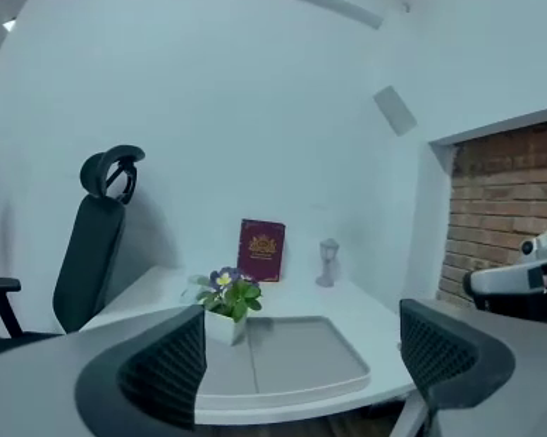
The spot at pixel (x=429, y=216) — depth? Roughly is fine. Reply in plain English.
757 mm or so.

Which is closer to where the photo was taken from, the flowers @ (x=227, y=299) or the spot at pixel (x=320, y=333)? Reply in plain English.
Should be the flowers @ (x=227, y=299).

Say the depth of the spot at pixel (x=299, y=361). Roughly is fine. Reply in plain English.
Somewhere near 347 mm.

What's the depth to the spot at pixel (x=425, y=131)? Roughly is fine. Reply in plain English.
Approximately 734 mm.

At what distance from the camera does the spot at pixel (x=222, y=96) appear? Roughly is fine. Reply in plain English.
Roughly 763 mm from the viewpoint.

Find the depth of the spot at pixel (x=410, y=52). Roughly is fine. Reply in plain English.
The depth is 735 mm.

